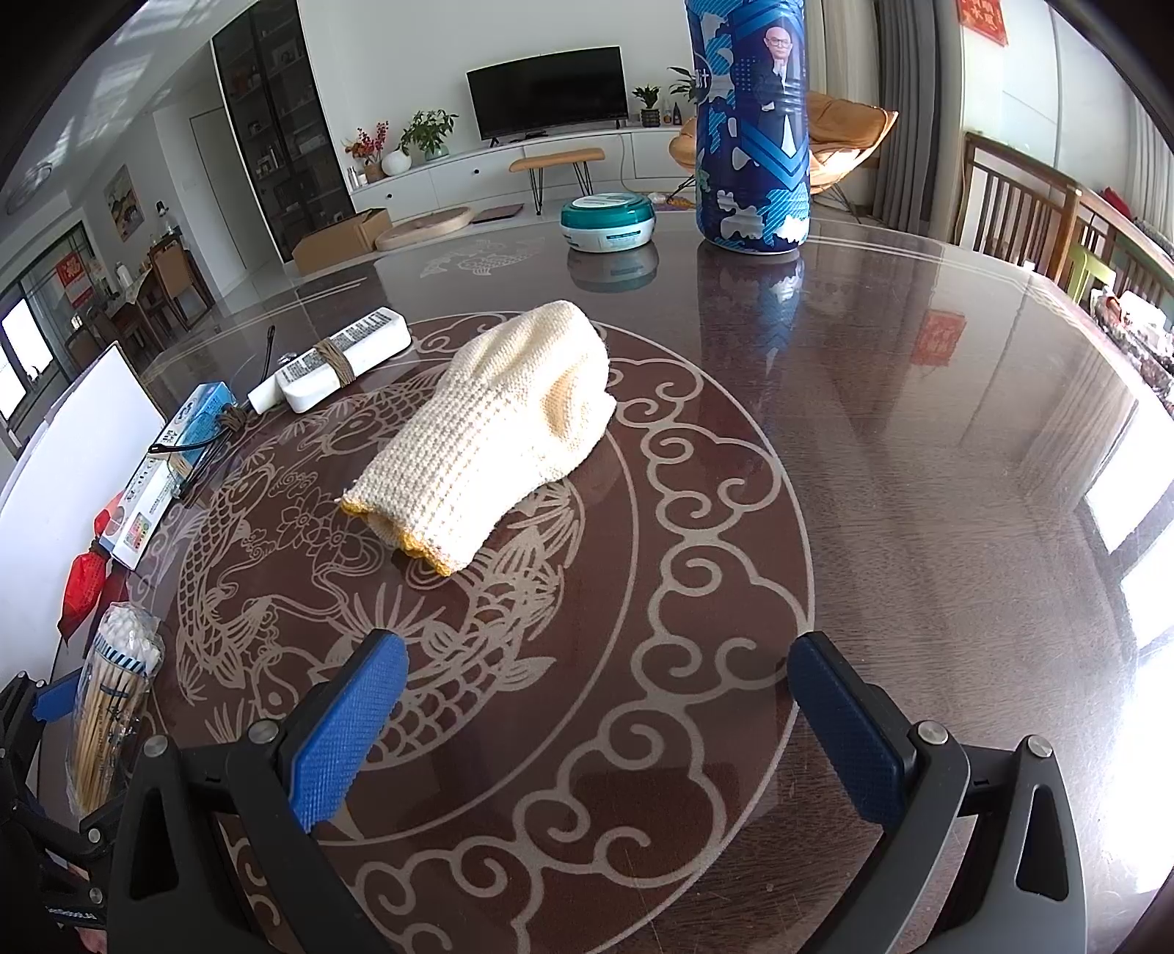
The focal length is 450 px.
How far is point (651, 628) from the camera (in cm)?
12.6
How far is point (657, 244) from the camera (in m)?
0.30
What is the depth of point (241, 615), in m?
0.14
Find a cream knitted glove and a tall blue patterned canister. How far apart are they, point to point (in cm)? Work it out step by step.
Cream knitted glove: pixel (519, 405), depth ≈ 14.2 cm
Tall blue patterned canister: pixel (731, 160), depth ≈ 22.3 cm
Offset across the image ≈ 22.5 cm
Depth offset = 22.3 − 14.2 = 8.1 cm
Straight-line distance = √(offset across the image² + depth offset²) = √(22.5² + 8.1²) = 23.9 cm
